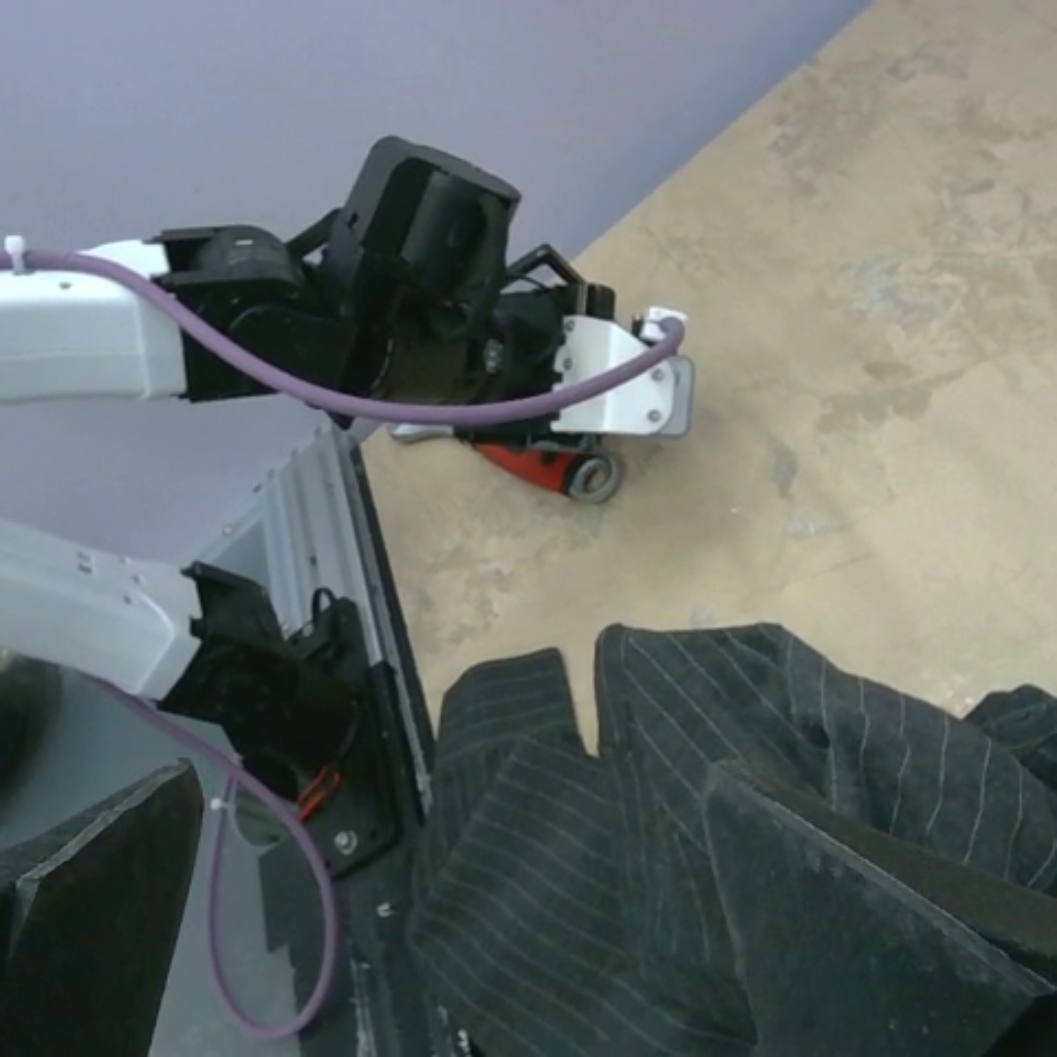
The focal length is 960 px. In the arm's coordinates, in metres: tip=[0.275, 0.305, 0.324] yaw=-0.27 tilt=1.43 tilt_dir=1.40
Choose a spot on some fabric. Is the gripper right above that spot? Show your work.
Fabric: pixel (575, 923)
Going straight down, the gripper lands at: (983, 1054)
Offset right in the image ≈ -0.156 m
Offset up in the image ≈ 0.072 m
Image right, in the arm's axes = (cos(yaw), sin(yaw)) = (cos(-0.27), sin(-0.27)) = (0.964, -0.267)
Image up, in the arm's axes = (-sin(yaw), cos(yaw)) = (0.267, 0.964)
Move = offset right × image right + offset up × image up = -0.156 × (0.964, -0.267) + 0.072 × (0.267, 0.964) = (-0.131, 0.111) m
Goal = tip + move = (0.275, 0.305) + (-0.131, 0.111) = (0.144, 0.416) m
Length of the move = √((-0.131)² + 0.111²) = 0.172 m
Lined up (within 0.02 m)? 0.172 ≥ 0.02, so no
